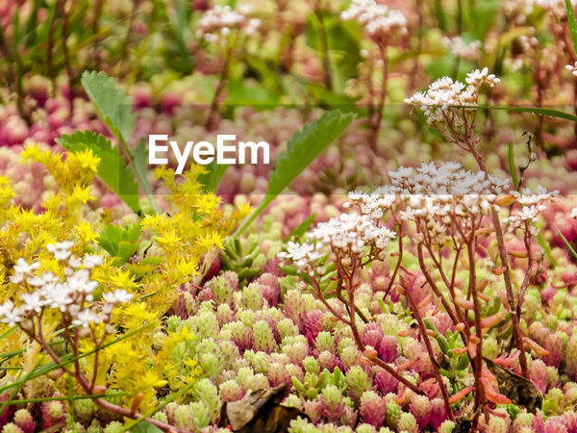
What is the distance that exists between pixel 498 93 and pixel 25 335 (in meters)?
2.39

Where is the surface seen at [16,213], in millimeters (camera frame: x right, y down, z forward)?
(-801, -12, 2532)

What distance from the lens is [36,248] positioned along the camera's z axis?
2.45 meters

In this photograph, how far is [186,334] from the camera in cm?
237

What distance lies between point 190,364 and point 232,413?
0.59ft

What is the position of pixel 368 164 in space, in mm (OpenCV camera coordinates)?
(338, -221, 3558)

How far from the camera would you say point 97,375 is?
2.40m

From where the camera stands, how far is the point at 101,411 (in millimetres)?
2426

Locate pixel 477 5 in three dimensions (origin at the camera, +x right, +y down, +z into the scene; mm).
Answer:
(946, -1056, 4170)

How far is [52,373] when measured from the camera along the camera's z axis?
94.8 inches

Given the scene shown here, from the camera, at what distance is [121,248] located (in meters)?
2.68

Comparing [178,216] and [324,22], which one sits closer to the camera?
[178,216]

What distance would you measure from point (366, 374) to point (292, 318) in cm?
34

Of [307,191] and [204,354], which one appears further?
[307,191]

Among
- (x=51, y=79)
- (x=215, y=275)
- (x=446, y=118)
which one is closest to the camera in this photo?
(x=446, y=118)

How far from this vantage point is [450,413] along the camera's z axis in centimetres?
241

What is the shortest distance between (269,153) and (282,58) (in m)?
0.88

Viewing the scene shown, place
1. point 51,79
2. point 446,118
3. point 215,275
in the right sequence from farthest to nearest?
point 51,79, point 215,275, point 446,118

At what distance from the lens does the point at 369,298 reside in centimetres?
284

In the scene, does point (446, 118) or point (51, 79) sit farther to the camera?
point (51, 79)

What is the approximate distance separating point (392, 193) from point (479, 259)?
0.88 m

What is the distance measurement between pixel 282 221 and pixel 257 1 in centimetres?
188

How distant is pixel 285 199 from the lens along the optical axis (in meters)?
3.45
